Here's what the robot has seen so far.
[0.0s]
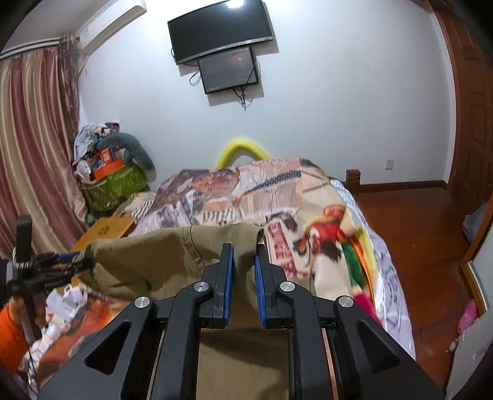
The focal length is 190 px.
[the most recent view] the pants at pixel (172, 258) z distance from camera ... 15.5 centimetres.
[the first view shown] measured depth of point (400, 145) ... 114.4 centimetres.
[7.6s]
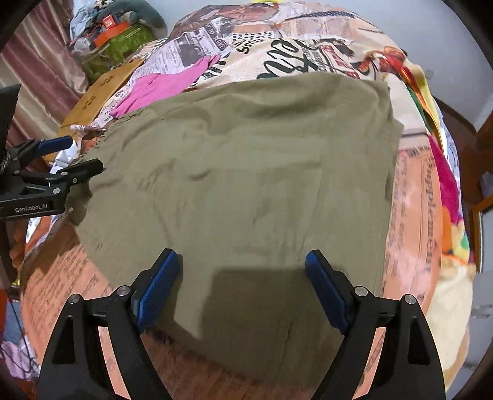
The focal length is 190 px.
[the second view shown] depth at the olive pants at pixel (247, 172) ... 15.3 centimetres.
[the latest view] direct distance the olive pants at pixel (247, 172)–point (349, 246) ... 10.0 centimetres.
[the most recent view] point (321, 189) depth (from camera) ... 14.9 centimetres.
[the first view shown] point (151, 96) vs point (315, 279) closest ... Point (315, 279).
